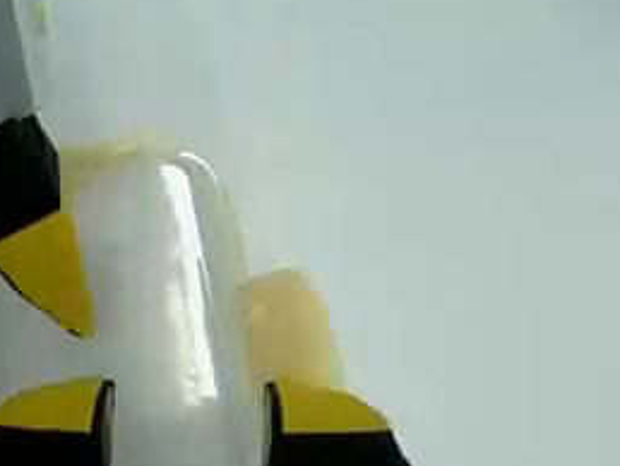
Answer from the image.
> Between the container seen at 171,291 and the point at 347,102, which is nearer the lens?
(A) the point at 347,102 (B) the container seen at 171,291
(B)
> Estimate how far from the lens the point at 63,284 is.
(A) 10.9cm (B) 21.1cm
(A)
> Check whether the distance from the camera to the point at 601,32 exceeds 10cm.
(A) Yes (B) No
(A)
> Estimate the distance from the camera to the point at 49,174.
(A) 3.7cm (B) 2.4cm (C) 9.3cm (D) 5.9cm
(C)
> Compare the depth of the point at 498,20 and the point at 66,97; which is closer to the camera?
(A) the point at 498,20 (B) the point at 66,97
(B)
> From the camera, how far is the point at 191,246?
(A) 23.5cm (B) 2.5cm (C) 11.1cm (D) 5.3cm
(A)
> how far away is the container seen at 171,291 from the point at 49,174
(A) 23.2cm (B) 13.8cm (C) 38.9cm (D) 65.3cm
(B)
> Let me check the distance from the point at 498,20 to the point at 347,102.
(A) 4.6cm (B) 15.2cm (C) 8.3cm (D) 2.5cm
(B)
